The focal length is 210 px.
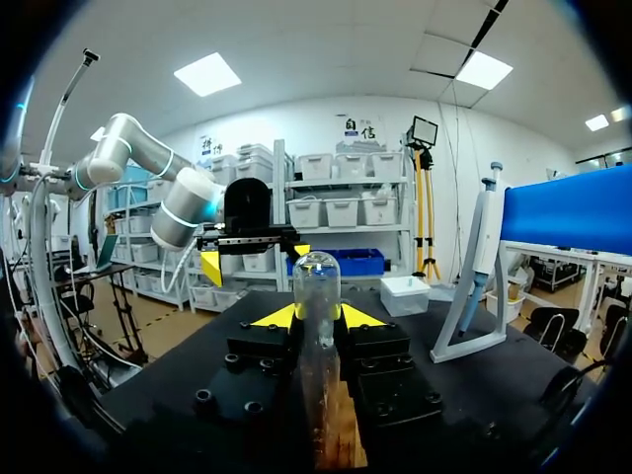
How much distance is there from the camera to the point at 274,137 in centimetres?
239.5

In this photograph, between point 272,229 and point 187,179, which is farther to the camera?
point 187,179

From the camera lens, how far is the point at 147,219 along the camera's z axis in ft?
7.157

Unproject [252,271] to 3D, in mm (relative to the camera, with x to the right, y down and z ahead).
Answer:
(-663, 394, 1937)

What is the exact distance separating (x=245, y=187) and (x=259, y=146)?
6.031 feet

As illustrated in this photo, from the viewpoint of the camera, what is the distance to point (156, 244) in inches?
96.34

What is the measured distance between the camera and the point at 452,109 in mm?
2105

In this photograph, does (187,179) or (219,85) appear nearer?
(187,179)

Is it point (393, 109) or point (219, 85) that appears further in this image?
point (393, 109)

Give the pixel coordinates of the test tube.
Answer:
[317, 280]

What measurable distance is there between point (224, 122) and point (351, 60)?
6.306 ft

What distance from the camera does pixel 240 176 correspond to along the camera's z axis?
6.241ft

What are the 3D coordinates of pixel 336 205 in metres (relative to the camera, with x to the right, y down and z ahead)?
(0.131, -0.203, 1.696)

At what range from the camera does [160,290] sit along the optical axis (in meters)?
2.120

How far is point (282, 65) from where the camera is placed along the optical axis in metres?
1.647

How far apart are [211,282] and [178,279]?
0.475 metres

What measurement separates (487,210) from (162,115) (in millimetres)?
3517

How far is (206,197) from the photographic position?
0.380 metres
